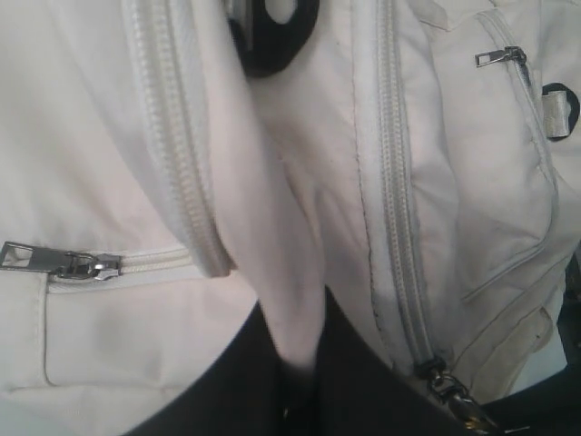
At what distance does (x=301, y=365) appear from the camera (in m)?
0.086

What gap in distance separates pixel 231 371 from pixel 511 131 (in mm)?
343

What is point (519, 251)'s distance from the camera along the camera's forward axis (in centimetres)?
34.6

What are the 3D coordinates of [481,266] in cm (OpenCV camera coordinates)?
(14.6, 5.2, 34.0)

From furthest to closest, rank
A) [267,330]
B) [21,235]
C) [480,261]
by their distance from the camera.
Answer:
1. [480,261]
2. [21,235]
3. [267,330]

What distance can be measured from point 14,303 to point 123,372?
5.9 cm

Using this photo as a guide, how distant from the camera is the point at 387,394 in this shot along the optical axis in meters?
0.069

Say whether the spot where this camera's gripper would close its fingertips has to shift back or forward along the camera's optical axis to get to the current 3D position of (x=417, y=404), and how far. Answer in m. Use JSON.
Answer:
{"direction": "back", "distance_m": 0.053}

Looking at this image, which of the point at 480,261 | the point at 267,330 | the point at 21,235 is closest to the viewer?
the point at 267,330

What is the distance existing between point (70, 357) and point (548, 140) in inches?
14.66

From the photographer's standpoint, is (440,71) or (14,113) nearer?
(14,113)

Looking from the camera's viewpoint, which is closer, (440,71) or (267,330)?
(267,330)

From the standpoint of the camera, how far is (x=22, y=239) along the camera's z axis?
0.662 ft

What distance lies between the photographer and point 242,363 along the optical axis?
79mm

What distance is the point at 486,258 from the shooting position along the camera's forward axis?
0.343 meters

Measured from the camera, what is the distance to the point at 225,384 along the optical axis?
0.236ft

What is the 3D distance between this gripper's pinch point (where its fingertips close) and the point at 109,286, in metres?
0.129

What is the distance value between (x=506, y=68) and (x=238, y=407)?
14.39 inches

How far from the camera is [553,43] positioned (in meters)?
0.366

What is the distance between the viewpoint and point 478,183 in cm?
35.7

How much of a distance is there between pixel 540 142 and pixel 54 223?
348mm

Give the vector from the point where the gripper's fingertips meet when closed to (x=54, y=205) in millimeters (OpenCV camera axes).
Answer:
(-109, -28, 87)

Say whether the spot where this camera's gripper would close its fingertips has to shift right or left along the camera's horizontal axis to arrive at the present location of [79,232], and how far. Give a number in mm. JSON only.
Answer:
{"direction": "left", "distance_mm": 99}

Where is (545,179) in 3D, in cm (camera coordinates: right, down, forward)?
(20.7, -1.5, 36.4)

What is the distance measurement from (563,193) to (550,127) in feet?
0.187

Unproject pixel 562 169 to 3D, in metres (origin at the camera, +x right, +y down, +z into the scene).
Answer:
(0.229, -0.024, 0.378)
